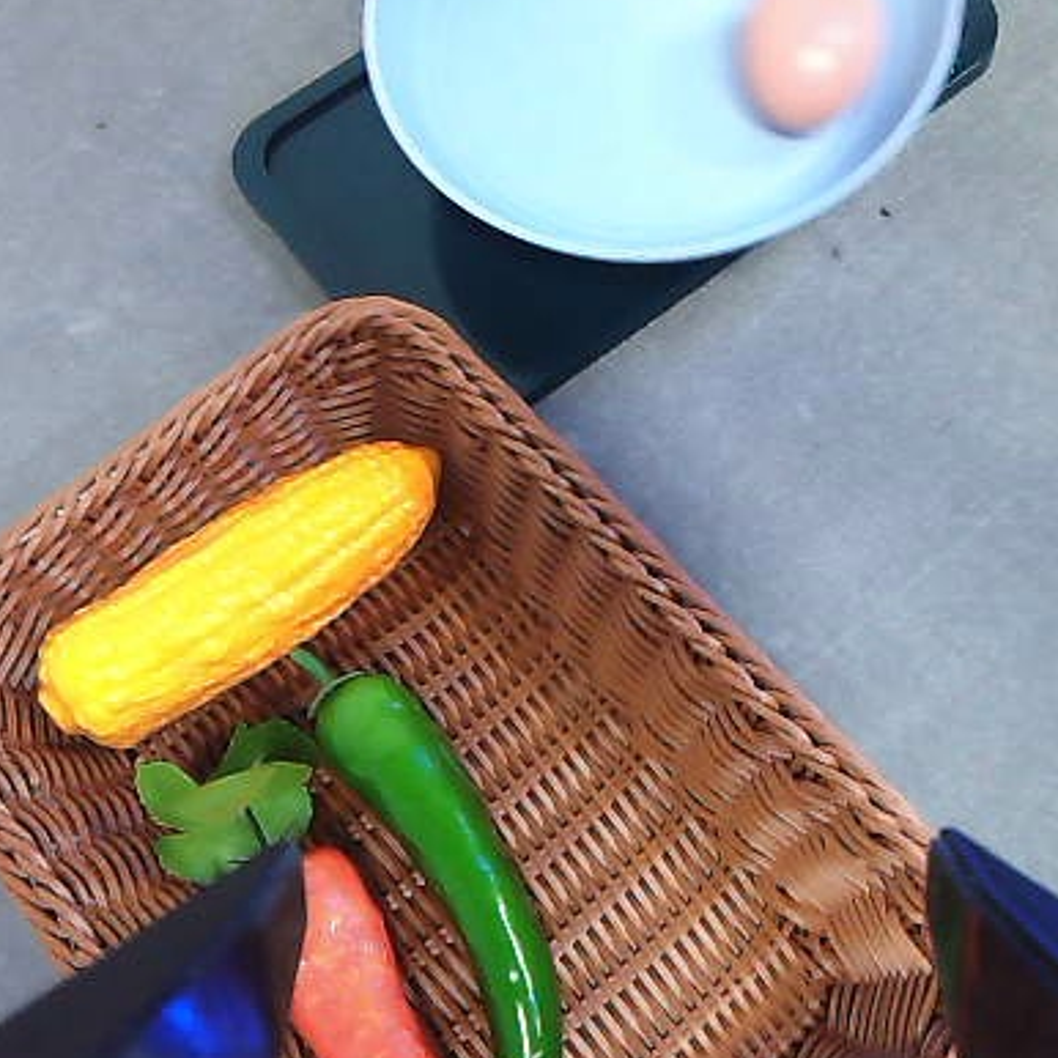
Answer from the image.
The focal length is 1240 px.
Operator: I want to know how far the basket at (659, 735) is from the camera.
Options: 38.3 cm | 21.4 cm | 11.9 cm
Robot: 38.3 cm
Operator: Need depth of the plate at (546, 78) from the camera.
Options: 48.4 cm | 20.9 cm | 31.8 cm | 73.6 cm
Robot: 48.4 cm
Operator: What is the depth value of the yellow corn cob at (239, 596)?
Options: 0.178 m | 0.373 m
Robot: 0.373 m
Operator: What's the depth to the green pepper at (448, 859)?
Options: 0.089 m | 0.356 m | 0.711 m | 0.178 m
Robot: 0.356 m
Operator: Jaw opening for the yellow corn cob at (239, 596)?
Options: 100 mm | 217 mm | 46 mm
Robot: 46 mm
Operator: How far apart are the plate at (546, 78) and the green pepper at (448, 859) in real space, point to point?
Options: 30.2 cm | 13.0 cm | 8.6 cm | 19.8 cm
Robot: 30.2 cm
